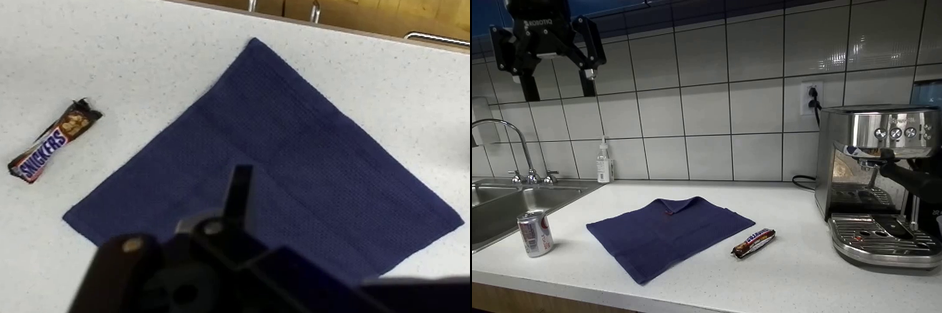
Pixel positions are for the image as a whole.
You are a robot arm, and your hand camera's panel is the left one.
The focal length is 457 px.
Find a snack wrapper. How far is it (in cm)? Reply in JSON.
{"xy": [52, 143], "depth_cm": 49.0}
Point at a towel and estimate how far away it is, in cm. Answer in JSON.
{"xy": [270, 146], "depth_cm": 52.4}
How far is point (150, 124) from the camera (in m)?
0.515
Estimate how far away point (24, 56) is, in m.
0.485
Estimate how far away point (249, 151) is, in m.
0.526
